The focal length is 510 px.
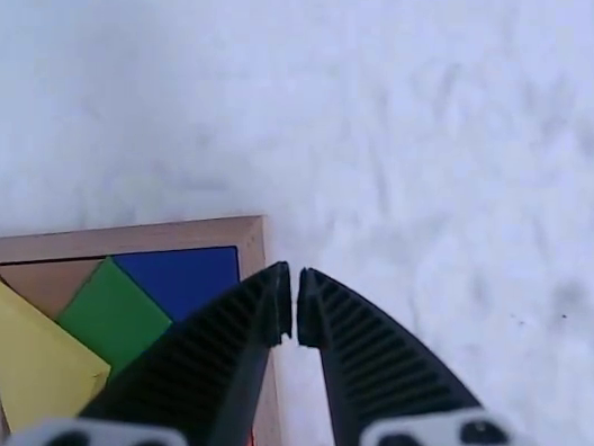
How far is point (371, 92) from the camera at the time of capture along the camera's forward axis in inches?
6.93

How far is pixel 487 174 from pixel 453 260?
0.031m

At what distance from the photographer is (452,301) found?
172 millimetres

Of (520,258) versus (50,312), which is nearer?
(520,258)

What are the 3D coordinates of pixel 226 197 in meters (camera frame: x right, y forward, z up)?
(-0.026, 0.191, 0.009)

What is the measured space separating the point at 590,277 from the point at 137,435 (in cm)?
14.3

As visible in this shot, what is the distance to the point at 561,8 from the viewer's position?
16.0 cm

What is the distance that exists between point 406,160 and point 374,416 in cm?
10.6

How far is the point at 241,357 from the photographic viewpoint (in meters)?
0.099

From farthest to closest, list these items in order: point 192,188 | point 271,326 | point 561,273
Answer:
point 192,188, point 561,273, point 271,326

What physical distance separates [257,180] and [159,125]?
4.6 centimetres

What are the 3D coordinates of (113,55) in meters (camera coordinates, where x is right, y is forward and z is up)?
(-0.073, 0.201, 0.066)

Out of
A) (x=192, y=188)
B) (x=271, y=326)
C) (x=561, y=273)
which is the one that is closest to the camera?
(x=271, y=326)

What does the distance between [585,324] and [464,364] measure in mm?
39

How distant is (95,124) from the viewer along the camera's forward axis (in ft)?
0.671

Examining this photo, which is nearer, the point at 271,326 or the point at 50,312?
the point at 271,326

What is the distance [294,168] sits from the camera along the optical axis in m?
0.184

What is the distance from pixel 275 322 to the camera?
12.1cm

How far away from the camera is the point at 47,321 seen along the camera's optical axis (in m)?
0.195

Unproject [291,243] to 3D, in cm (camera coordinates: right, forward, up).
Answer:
(-0.2, 18.5, -0.7)

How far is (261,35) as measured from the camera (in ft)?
0.607

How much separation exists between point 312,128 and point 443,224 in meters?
0.056
